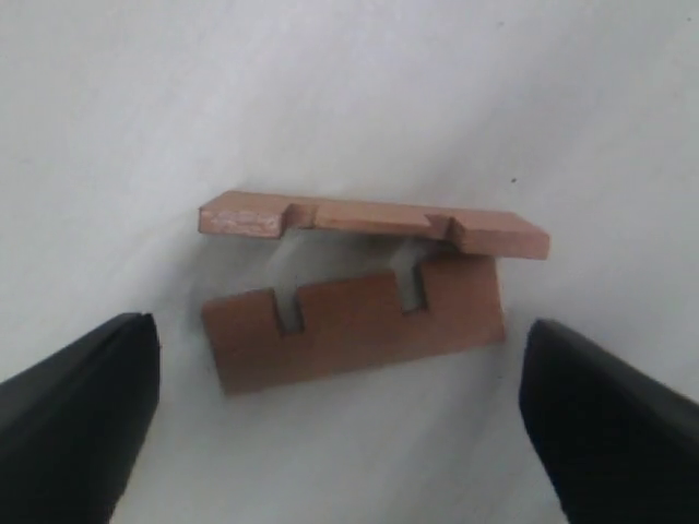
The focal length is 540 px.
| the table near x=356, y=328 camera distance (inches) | 5.4 |
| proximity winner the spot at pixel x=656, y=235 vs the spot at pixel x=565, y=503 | spot at pixel x=565, y=503 |
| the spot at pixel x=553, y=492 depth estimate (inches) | 3.8 |
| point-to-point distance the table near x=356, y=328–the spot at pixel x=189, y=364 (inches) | 1.8 |
